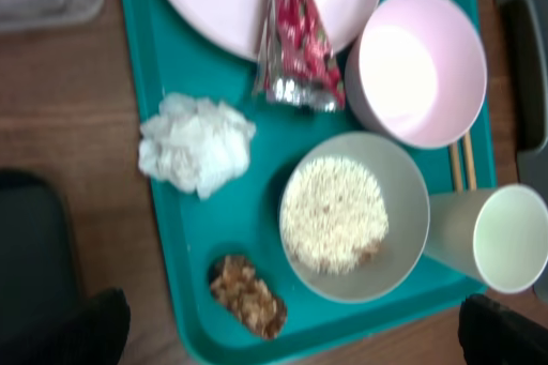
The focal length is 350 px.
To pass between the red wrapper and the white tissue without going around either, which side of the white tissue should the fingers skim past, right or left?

Right.

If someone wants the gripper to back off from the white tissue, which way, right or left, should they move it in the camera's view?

Right.

